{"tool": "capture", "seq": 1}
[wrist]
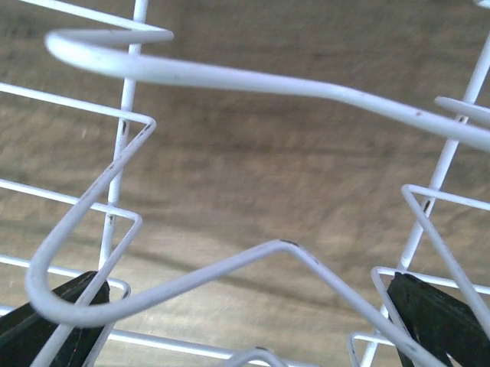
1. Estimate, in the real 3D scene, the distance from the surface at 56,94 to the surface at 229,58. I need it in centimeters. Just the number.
7.2
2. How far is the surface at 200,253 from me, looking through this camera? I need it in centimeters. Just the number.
13.5
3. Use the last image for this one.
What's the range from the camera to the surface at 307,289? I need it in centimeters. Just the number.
13.8
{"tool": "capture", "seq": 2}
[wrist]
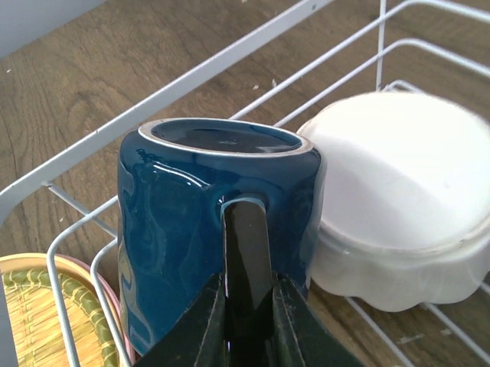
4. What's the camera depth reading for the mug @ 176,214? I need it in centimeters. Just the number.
10.1
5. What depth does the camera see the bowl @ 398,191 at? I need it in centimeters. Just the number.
15.7
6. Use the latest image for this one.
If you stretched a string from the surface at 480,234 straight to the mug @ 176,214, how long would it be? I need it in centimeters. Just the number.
13.6
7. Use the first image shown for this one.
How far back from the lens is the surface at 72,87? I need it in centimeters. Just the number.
12.0
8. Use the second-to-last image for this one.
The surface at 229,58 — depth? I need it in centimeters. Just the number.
11.7
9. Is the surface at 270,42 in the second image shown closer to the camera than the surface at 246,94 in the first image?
No.
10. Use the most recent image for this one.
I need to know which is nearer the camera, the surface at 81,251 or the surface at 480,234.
surface at 480,234
